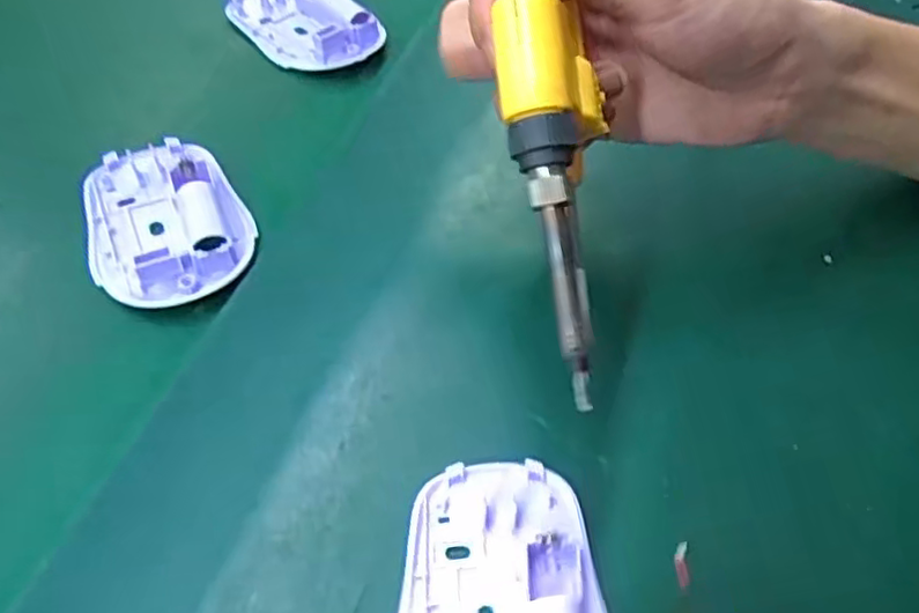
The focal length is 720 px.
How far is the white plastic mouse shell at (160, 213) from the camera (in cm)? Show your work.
Endpoints: (86, 224), (257, 226)
Real size ≈ 7.1 cm
Size in pixels = √((257 − 86)² + (226 − 224)²) = 171 px
Depth = focal length × real size / size in pixels = 720 × 7.1 / 171 = 29.9 cm
